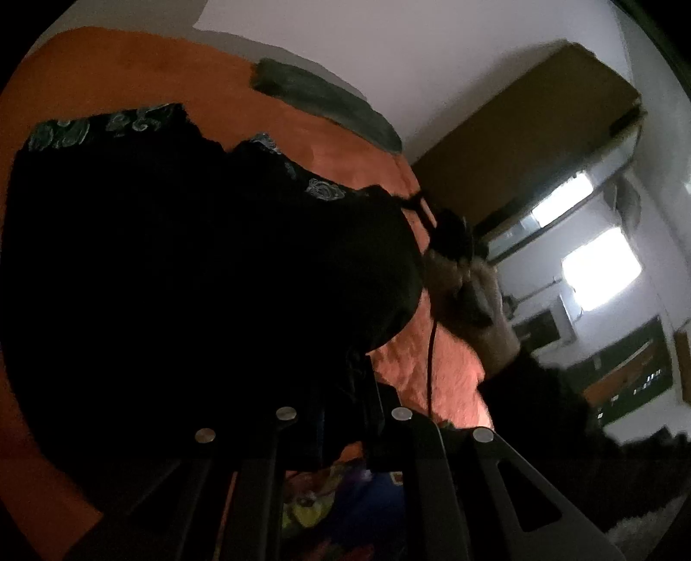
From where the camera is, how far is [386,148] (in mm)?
780

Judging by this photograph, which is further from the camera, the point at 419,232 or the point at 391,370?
the point at 419,232

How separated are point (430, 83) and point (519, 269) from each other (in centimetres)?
242.9

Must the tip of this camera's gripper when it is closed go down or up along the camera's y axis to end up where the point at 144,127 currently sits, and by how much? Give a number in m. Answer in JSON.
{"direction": "up", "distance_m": 0.269}

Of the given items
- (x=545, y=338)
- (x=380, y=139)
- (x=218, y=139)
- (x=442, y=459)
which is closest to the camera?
(x=442, y=459)

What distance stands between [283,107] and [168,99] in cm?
30.5

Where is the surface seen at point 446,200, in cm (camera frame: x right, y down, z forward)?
(50.8, -45.6, 120.0)

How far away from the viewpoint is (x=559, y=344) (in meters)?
2.232

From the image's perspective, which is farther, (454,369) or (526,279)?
(526,279)

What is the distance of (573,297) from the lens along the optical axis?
2.159 meters

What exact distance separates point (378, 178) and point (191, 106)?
474mm

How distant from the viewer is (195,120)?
327 mm

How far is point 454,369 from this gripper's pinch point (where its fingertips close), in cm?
45.6

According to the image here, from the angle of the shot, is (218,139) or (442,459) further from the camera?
(218,139)

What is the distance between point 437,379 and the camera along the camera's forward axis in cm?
44.9

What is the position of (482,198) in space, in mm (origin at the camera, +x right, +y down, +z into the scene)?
(660, -451, 1093)

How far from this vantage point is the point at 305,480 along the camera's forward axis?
0.670 feet

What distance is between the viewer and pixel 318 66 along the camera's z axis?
0.737 m

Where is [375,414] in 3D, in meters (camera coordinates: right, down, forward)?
(0.010, 0.041, 0.083)

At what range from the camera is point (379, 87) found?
0.874 metres

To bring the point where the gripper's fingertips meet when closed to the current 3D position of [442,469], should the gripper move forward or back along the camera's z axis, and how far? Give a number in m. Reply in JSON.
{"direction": "back", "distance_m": 0.077}

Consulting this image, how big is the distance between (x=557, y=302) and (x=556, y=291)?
0.404 ft

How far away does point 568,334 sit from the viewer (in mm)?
2164

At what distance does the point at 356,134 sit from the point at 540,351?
9.837 feet

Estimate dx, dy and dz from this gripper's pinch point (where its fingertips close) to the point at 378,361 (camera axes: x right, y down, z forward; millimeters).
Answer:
(49, 64, 236)

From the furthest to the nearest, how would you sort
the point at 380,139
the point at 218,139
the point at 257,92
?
the point at 380,139 > the point at 257,92 > the point at 218,139

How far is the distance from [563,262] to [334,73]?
114.67 inches
